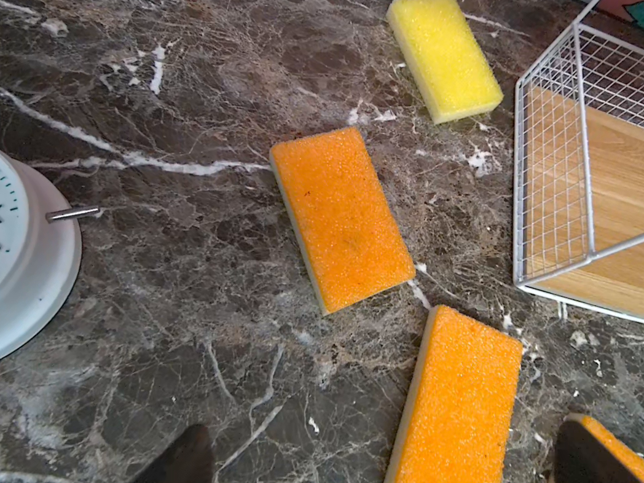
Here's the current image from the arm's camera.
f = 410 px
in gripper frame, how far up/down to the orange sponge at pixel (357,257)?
6.7 cm down
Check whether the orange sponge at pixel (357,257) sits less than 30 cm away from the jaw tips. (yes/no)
Yes
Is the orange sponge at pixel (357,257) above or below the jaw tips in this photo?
Above
